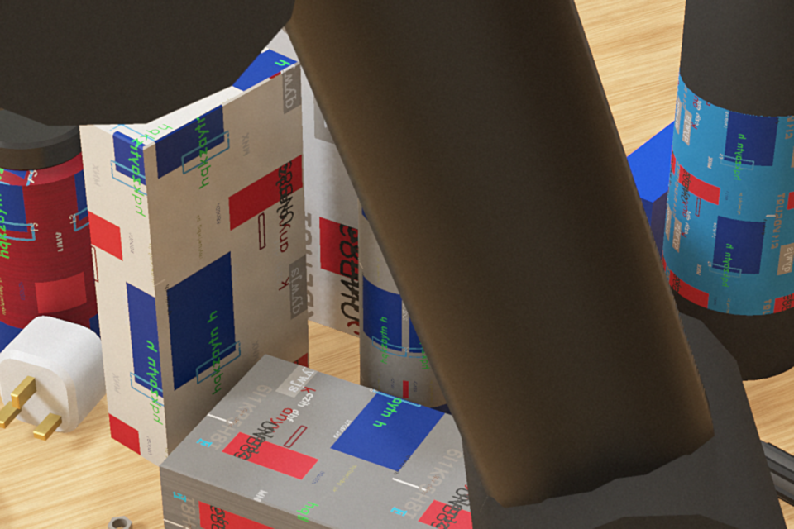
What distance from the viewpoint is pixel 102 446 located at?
975 mm

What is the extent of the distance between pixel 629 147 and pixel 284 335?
0.294m

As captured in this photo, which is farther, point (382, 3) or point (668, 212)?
point (668, 212)

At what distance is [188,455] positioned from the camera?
91.1 cm

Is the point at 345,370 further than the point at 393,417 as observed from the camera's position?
Yes

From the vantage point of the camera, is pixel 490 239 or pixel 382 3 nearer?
pixel 382 3

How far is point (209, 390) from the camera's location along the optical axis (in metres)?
0.959

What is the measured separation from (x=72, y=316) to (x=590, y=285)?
44.8 centimetres

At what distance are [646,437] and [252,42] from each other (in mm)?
217

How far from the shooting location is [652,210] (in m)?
1.062

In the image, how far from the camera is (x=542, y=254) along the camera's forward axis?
0.595 m

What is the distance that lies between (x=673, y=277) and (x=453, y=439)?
15.6 centimetres

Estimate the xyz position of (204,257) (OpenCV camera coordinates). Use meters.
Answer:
(-0.085, -0.003, 0.918)

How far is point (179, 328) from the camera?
923 mm

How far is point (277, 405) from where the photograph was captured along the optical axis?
3.085 feet

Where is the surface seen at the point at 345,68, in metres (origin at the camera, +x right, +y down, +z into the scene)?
(-0.014, -0.053, 0.565)

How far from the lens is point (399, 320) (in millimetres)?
938

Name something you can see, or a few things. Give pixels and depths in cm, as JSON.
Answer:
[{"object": "box", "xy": [198, 251], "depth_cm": 91.3}]
